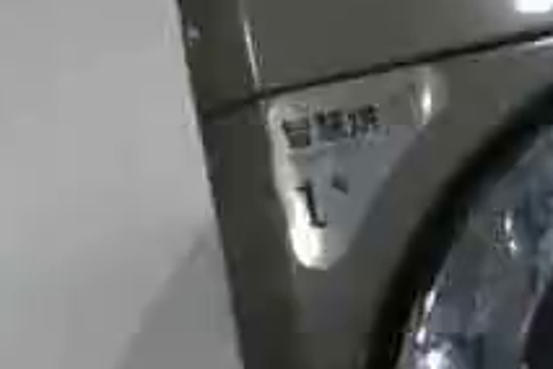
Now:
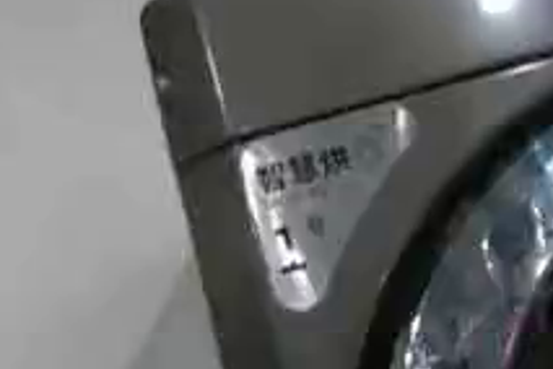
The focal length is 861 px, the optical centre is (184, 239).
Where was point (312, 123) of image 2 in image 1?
[343, 81]
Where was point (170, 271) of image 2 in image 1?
[182, 239]
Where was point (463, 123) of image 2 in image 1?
[495, 91]
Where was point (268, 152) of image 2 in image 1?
[296, 107]
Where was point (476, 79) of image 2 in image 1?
[511, 46]
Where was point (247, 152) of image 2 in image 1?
[275, 106]
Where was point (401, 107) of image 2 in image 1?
[433, 71]
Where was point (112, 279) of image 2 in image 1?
[124, 243]
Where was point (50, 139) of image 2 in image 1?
[70, 99]
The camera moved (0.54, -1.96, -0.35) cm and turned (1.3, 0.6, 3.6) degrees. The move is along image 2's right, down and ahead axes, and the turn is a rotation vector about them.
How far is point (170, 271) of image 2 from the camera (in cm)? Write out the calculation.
In image 1: (182, 239)
Lens distortion: small
Without the rotation = (182, 239) rotated by (-1.3, -0.6, -3.6) degrees = (174, 259)
Shift in y = 259 - 271 = -12 px
Pixels from centre = 259 - 239 = 20 px
Depth = (focal length * move down - pixels from centre * move ahead) / shift = (861 * (-1.96) - 20 * (-0.35)) / (-12) = (-1687.56 - (-7)) / (-12) = -1680.56 / (-12) = 140.0 cm
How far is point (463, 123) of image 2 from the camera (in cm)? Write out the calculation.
In image 1: (495, 91)
Lens distortion: small
Without the rotation = (495, 91) rotated by (-1.3, -0.6, -3.6) degrees = (474, 93)
Shift in y = 93 - 123 = -30 px
Pixels from centre = 93 - 239 = -146 px
Depth = (focal length * move down - pixels from centre * move ahead) / shift = (861 * (-1.96) - (-146) * (-0.35)) / (-30) = (-1687.56 - 51.1) / (-30) = -1738.66 / (-30) = 58.0 cm
